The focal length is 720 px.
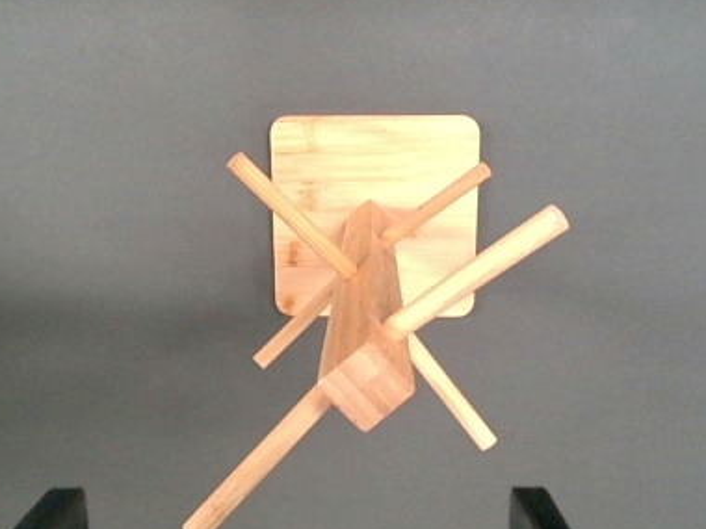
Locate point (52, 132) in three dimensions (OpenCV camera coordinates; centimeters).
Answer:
(-24.4, -10.7, 57.4)

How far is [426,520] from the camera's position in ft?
2.114

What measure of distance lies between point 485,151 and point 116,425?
39.5 centimetres

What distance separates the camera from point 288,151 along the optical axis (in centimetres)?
56.3

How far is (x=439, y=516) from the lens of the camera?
64.4 centimetres

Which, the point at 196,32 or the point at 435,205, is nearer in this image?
the point at 435,205

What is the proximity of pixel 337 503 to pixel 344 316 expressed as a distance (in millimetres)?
392

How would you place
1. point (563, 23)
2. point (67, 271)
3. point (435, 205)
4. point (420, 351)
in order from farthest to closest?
1. point (67, 271)
2. point (563, 23)
3. point (435, 205)
4. point (420, 351)

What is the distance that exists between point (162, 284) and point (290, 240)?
11.8 centimetres

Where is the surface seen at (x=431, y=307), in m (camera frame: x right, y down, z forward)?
(0.028, 0.015, 0.261)

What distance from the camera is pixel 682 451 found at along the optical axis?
2.056 ft

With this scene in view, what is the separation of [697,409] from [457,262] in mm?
245

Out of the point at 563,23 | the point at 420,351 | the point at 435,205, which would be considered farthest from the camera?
the point at 563,23

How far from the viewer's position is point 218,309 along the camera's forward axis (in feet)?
1.983

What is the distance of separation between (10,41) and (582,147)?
46.1 cm

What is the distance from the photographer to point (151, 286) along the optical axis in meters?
0.601

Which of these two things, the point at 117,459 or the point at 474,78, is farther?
the point at 117,459

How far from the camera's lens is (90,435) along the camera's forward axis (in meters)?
0.631

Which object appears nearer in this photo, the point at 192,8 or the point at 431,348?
the point at 192,8

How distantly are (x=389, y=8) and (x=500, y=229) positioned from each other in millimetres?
195

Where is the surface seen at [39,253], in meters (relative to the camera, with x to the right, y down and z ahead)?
(-0.264, -0.009, 0.596)

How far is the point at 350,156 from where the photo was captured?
564mm

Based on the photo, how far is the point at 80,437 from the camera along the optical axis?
0.631 metres
